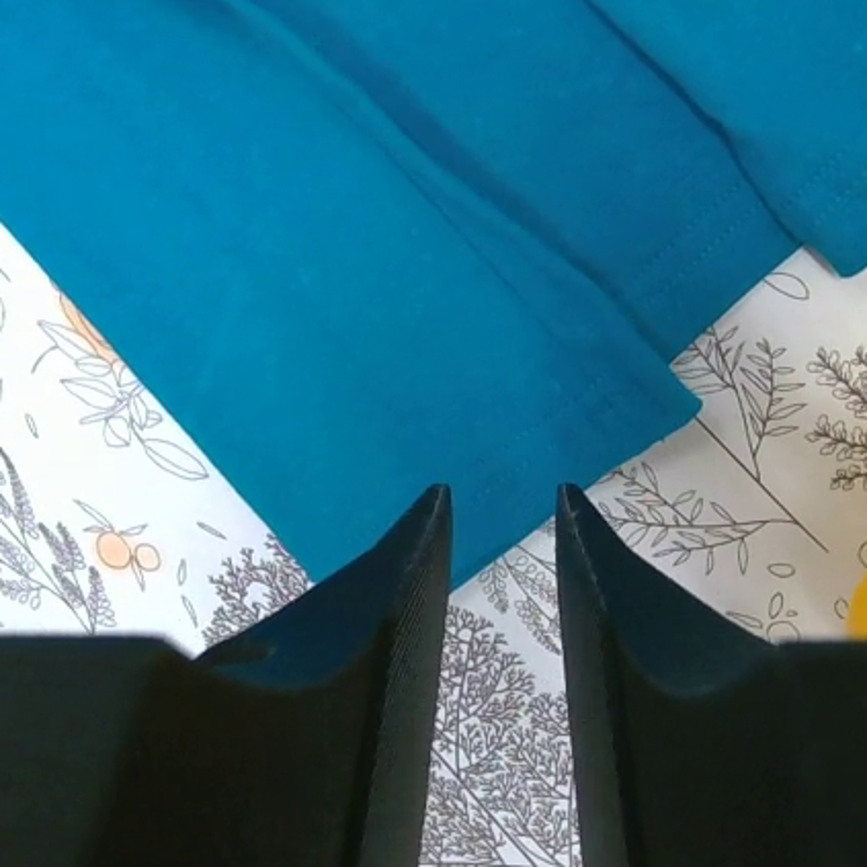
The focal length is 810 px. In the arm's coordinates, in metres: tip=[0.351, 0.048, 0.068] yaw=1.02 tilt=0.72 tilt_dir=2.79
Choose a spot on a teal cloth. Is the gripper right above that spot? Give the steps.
Teal cloth: pixel (396, 183)
Going straight down, the gripper lands at: (539, 440)
Error right in the picture ≈ -0.036 m
Error up in the picture ≈ 0.062 m
Picture right, in the arm's axes = (cos(yaw), sin(yaw)) = (cos(1.02), sin(1.02)) = (0.523, 0.852)
Picture up, in the arm's axes = (-sin(yaw), cos(yaw)) = (-0.852, 0.523)
Move = error right × picture right + error up × picture up = -0.036 × (0.523, 0.852) + 0.062 × (-0.852, 0.523) = (-0.072, 0.002) m
Goal = tip + move = (0.351, 0.048) + (-0.072, 0.002) = (0.279, 0.050) m
Distance to move = √((-0.072)² + 0.002²) = 0.072 m
Lined up (within 0.02 m)? 0.072 ≥ 0.02, so no
